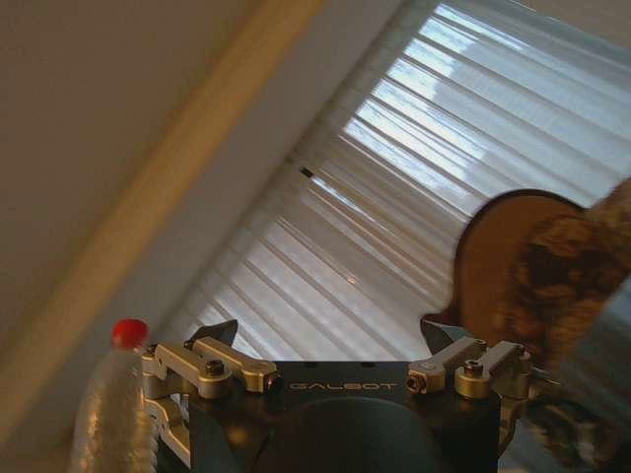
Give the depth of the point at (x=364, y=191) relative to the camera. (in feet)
About 8.3 feet.

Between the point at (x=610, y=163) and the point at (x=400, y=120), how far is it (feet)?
Best guess: 3.9 feet.

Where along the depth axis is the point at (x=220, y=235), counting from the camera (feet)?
It's 8.0 feet away.

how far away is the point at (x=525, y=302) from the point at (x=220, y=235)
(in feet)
Straight line: 5.7 feet.

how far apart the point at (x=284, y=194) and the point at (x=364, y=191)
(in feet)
approx 1.8 feet

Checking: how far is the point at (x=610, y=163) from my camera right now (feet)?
Estimated at 6.9 feet.

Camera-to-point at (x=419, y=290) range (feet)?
Maybe 7.7 feet.

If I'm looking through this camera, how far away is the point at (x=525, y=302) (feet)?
About 4.7 feet from the camera.

